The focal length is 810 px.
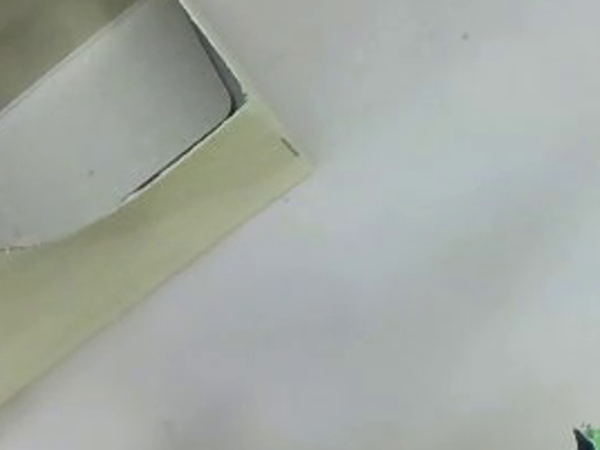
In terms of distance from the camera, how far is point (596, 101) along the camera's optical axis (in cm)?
23.5

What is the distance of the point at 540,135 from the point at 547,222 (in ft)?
0.088

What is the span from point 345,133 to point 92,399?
117 mm

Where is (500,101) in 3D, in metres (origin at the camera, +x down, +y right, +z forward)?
(-0.038, 0.061, 0.241)

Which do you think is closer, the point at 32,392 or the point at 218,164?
the point at 218,164

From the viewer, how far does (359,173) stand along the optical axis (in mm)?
246

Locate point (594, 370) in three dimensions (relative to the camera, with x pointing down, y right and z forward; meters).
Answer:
(0.043, 0.087, 0.226)

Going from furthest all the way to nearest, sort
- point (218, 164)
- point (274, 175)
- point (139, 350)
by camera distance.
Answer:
point (139, 350)
point (274, 175)
point (218, 164)

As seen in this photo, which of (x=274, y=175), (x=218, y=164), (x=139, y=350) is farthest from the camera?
(x=139, y=350)

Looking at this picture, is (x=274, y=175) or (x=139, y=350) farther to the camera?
(x=139, y=350)

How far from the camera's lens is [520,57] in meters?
0.241

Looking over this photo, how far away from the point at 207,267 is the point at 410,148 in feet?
0.238

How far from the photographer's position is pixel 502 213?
0.778 feet

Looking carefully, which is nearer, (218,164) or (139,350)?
(218,164)

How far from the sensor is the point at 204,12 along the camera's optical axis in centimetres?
26.3

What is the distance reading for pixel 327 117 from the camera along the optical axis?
250 millimetres

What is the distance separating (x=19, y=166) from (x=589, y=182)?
0.187 meters

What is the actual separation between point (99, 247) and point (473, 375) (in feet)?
0.376

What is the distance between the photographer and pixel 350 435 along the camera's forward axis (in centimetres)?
23.7

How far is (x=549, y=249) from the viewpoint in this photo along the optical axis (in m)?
0.233

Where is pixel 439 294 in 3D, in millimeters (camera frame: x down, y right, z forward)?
(20, 41, 238)

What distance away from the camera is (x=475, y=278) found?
0.236m

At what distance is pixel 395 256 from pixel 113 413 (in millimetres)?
103
